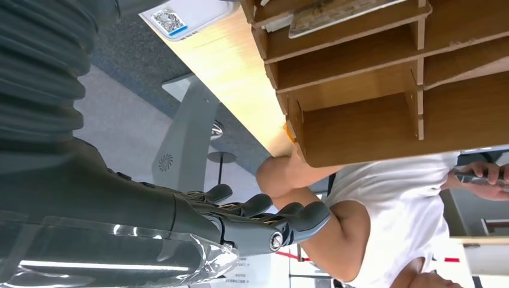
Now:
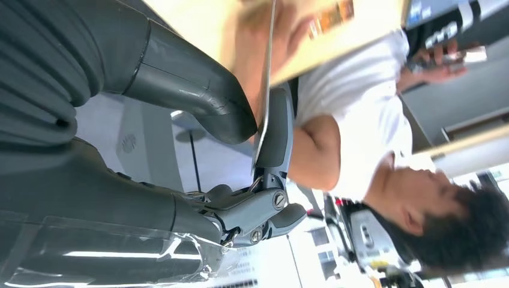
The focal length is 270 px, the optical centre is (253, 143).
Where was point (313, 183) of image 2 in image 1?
[331, 270]
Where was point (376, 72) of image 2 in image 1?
[422, 173]
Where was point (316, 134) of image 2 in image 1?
[345, 221]
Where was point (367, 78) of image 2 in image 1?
[410, 177]
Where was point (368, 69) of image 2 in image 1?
[413, 169]
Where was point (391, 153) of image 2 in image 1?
[419, 260]
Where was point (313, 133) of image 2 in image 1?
[342, 218]
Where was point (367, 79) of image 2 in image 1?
[411, 178]
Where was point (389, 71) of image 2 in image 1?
[435, 175]
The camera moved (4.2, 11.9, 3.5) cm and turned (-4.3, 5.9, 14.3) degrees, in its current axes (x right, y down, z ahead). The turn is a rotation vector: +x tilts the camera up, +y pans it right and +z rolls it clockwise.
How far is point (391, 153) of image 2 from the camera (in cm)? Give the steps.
Same point in image 1: (419, 260)
Lens distortion: small
Without the rotation = (419, 260) rotated by (4.3, -5.9, -14.3) degrees = (399, 194)
Disparity in y = 194 - 153 = 41 px
Pixels from centre = 194 - 143 = 51 px
Depth = (focal length * move down - pixels from centre * move ahead) / disparity = (270 * 11.9 - 51 * 3.5) / 41 = (3213 - 178.5) / 41 = 3034.5 / 41 = 74.0 cm
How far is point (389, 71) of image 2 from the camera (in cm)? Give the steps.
Same point in image 1: (435, 175)
Lens distortion: small
Without the rotation = (435, 175) rotated by (4.3, -5.9, -14.3) degrees = (397, 114)
Disparity in y = 114 - 71 = 43 px
Pixels from centre = 114 - 143 = -29 px
Depth = (focal length * move down - pixels from centre * move ahead) / disparity = (270 * 11.9 - (-29) * 3.5) / 43 = (3213 - (-101.5)) / 43 = 3314.5 / 43 = 77.1 cm
